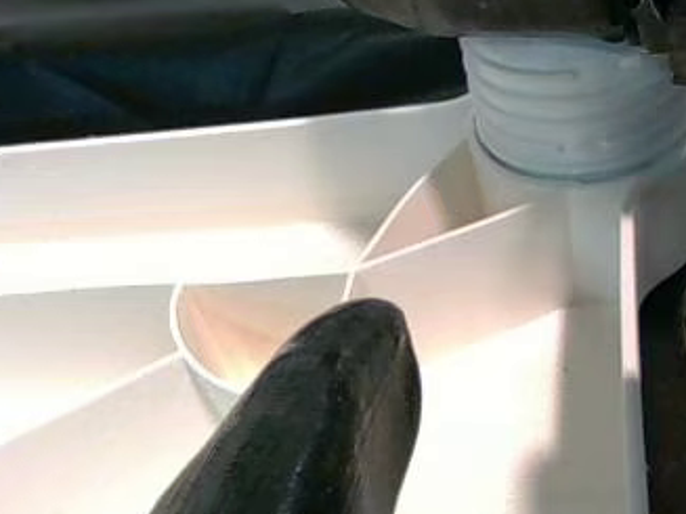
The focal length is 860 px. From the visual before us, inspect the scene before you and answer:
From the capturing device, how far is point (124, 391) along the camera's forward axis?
172 mm

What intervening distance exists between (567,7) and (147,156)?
12.4 cm

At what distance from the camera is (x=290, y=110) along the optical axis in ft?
0.81

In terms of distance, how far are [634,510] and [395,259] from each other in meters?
0.07

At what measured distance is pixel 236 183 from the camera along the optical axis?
0.21 meters

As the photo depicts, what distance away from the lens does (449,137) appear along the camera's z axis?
18.9 centimetres

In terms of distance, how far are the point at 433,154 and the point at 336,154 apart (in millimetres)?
23

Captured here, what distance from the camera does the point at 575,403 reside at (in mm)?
159

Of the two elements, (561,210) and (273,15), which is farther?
(273,15)

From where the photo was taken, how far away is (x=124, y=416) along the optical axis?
0.17 m

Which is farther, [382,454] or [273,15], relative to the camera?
[273,15]

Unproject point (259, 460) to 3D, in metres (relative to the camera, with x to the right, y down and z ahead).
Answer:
(-0.006, 0.016, 0.070)

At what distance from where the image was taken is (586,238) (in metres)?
0.17

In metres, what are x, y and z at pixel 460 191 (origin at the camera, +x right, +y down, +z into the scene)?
(0.026, -0.014, 0.184)

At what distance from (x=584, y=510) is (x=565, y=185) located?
6.1cm

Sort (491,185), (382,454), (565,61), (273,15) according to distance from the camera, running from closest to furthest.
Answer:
(382,454) < (565,61) < (491,185) < (273,15)

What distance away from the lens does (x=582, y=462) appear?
0.491 feet

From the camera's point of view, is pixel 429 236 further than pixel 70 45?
No

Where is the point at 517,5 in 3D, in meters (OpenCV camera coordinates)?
(0.026, -0.038, 0.124)

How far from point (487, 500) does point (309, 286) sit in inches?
2.08

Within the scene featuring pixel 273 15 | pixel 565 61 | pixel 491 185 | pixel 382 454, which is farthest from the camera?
pixel 273 15

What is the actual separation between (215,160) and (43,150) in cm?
4.3

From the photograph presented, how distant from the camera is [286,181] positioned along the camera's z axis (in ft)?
0.69
